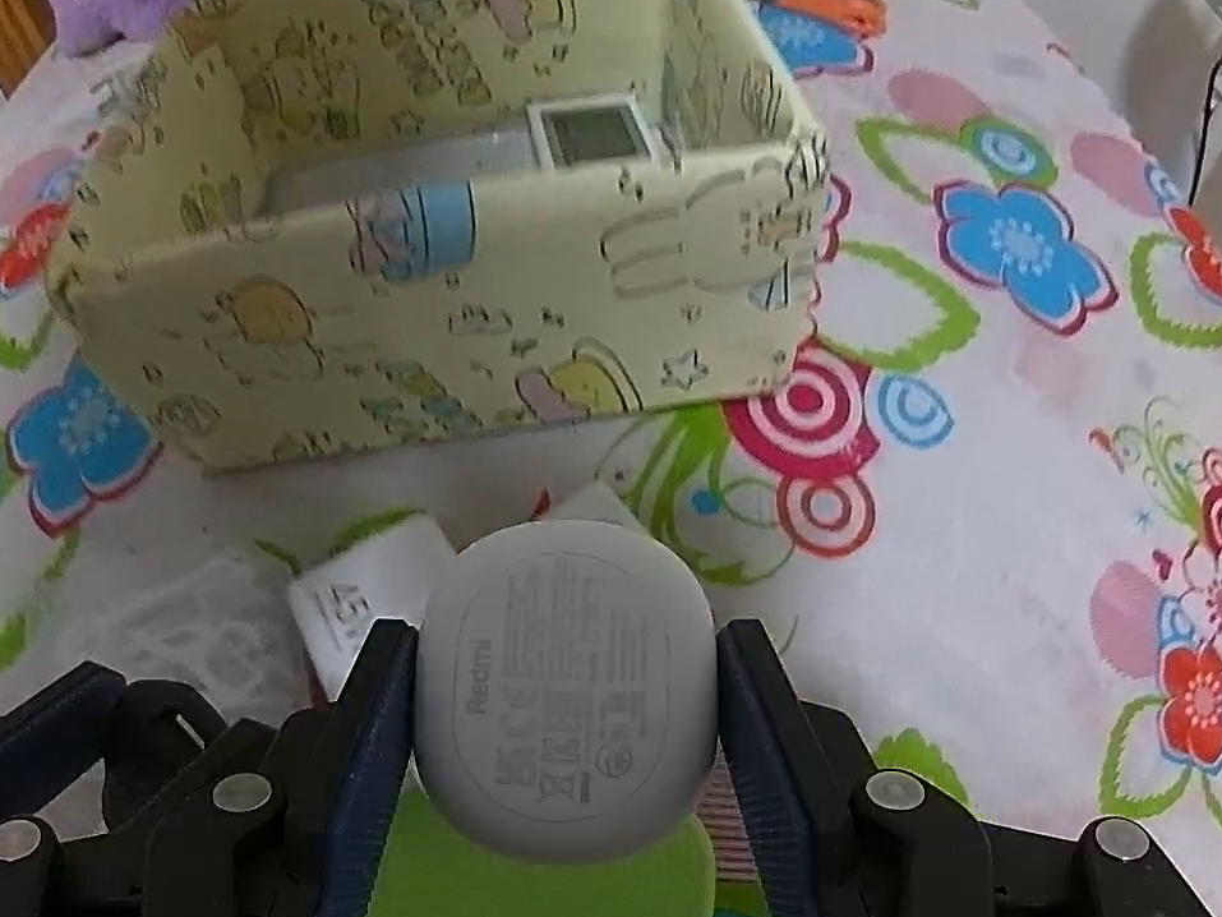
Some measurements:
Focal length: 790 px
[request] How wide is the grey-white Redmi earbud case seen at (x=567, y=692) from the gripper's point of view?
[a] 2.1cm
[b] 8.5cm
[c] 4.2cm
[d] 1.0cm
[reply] [c]
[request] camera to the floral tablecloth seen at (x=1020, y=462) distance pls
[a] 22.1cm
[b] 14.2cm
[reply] [a]
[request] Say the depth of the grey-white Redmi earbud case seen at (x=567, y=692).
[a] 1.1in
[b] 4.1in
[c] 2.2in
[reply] [b]
